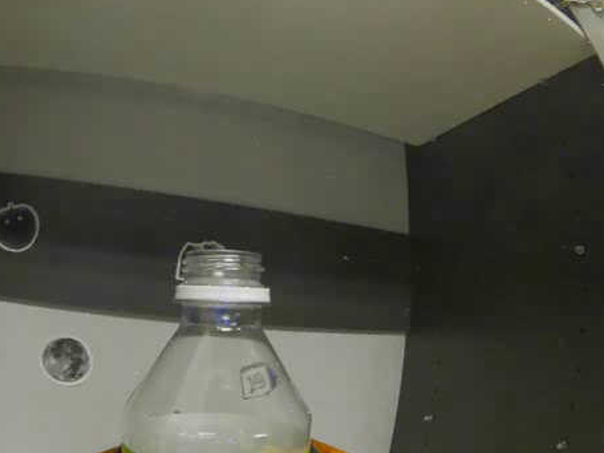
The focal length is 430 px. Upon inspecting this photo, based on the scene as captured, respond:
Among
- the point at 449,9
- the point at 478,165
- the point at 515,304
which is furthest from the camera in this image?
the point at 478,165

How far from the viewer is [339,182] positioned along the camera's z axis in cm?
41.6

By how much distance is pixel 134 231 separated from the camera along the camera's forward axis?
1.048ft

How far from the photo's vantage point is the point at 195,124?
1.185 feet

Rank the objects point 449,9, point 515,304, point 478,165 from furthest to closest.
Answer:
point 478,165
point 515,304
point 449,9

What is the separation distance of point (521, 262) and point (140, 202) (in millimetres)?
314

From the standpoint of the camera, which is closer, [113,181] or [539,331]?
[539,331]

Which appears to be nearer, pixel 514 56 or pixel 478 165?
pixel 514 56

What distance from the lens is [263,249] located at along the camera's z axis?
36.6 cm

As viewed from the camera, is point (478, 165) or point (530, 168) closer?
point (530, 168)

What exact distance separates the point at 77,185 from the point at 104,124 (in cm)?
6.7

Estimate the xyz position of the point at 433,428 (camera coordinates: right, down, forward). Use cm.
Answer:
(13.4, 20.9, 34.7)

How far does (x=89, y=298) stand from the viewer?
0.293 metres

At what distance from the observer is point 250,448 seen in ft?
0.331

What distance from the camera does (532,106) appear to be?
31.7 cm

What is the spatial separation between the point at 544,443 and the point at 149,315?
330 millimetres

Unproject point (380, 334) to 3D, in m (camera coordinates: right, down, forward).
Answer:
(0.081, 0.118, 0.405)

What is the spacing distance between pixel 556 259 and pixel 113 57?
0.395m

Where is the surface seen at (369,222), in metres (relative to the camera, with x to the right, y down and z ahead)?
(0.069, -0.005, 0.424)

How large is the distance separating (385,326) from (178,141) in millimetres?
279

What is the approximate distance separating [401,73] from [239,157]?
16.7cm

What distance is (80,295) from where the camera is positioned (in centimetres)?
29.1

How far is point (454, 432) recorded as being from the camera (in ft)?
1.055
